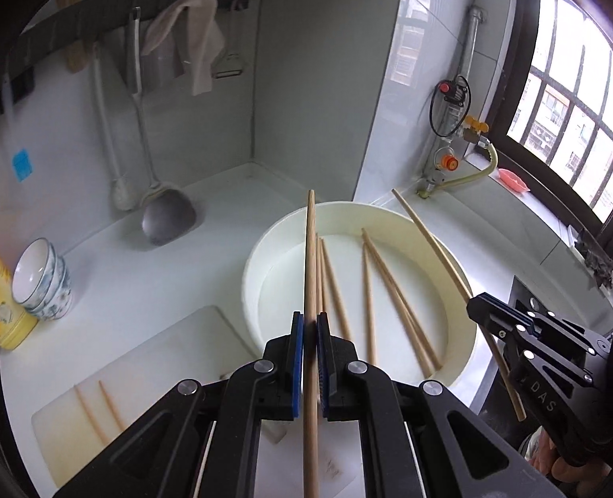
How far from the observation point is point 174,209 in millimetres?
342

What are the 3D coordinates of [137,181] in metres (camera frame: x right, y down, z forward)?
(-0.288, -0.118, 0.332)

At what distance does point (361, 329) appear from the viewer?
27.6 centimetres

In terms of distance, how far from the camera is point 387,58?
211mm

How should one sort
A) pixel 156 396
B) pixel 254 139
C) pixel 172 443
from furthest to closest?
1. pixel 254 139
2. pixel 156 396
3. pixel 172 443

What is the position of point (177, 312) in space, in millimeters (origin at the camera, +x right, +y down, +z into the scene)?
(-174, 83, 286)

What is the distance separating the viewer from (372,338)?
0.869 feet

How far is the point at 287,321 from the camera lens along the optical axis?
0.899 feet

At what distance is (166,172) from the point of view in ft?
1.214

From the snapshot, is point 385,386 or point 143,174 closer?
point 385,386

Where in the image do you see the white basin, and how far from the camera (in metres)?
(270,239), 0.298 metres

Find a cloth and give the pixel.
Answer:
(194, 44)

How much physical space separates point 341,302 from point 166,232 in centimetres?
29.3

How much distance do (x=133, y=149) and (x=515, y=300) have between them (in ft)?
2.496

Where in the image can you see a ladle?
(168, 221)

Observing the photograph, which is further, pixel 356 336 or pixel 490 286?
pixel 490 286

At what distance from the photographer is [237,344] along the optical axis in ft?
0.861

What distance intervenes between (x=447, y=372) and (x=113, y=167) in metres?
0.546

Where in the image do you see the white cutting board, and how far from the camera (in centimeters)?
(170, 350), 23.9 centimeters

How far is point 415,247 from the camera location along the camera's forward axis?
1.166ft

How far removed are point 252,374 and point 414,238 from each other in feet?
1.114
